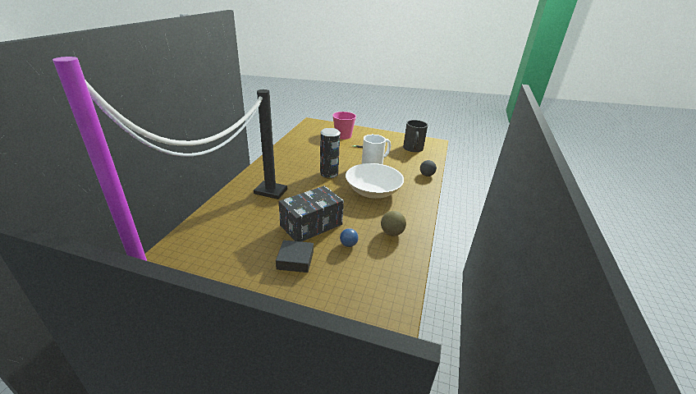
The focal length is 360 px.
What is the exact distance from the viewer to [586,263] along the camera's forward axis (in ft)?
1.519

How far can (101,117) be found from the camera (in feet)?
2.860

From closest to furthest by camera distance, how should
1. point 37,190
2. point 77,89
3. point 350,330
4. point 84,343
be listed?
1. point 350,330
2. point 77,89
3. point 84,343
4. point 37,190

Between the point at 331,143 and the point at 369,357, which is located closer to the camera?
the point at 369,357

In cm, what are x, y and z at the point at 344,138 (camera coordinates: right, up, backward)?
(-1.3, 20.5, -123.9)

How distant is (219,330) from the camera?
0.413 meters

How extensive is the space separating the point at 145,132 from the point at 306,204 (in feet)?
1.155

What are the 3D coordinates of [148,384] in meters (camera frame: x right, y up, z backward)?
(-0.313, -0.295, -0.558)

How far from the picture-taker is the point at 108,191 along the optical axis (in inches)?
17.96

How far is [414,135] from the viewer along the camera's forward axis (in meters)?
1.154

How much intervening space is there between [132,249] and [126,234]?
0.027 m

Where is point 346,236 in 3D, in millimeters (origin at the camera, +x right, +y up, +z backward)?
(-3, -83, -742)

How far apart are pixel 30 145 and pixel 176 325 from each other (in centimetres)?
59.5

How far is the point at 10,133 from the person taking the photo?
0.694 m

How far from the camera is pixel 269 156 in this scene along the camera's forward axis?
86.2 centimetres

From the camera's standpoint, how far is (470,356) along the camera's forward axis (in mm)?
1049

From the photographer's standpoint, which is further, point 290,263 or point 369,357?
point 290,263

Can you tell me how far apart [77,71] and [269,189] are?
1.799 feet

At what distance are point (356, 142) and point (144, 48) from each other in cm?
67.2

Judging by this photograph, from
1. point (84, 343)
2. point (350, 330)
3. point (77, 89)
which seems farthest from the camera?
point (84, 343)

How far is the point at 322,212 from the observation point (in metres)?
0.769

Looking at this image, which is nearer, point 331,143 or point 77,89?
point 77,89

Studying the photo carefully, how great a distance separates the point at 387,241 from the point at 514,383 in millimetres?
350
